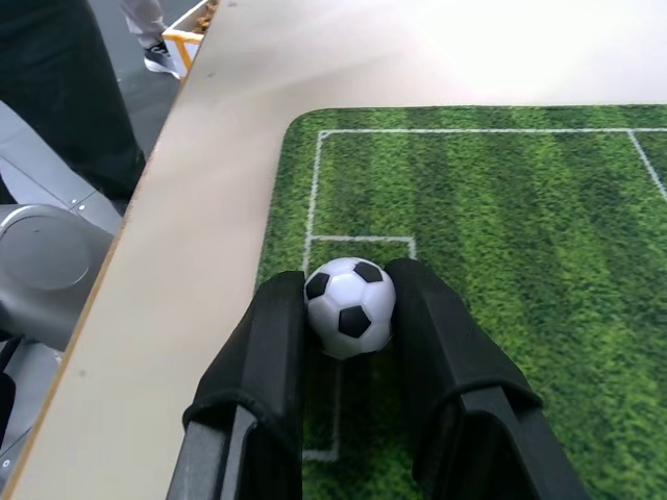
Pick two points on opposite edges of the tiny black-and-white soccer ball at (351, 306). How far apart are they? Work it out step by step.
True size ≈ 2.0 cm
Edge pixels: (339, 258), (363, 352)
Size in the image = √((363 − 339)² + (352 − 258)²) = 97 px
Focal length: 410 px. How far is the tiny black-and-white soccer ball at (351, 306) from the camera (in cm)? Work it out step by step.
Distance = focal length × true size ÷ size in the image = 410 × 2.0 ÷ 97 = 8.5 cm
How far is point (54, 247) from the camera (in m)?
0.29
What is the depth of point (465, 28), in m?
0.19
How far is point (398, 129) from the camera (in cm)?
13.9
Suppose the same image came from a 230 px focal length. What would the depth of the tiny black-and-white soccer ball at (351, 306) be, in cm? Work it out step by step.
Distance = focal length × true size ÷ size in the image = 230 × 2.0 ÷ 97 = 4.7 cm
